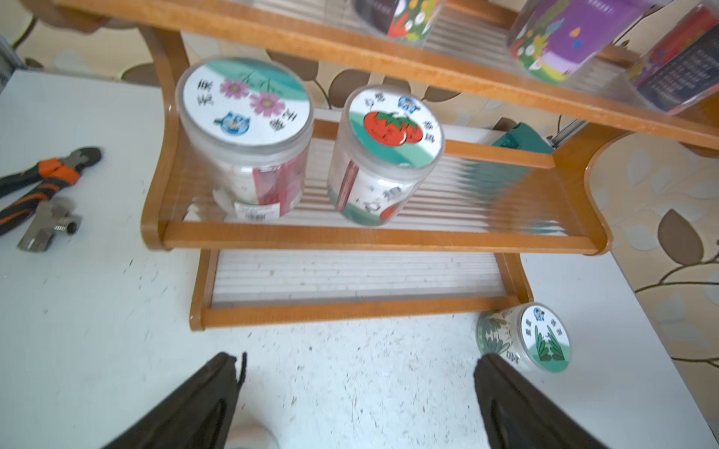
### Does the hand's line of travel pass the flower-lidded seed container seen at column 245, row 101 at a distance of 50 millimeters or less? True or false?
false

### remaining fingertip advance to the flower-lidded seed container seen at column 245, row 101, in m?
0.115 meters or so.

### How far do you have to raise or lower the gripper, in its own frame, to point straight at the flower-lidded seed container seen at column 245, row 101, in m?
It's 0.081 meters up in the gripper's frame.

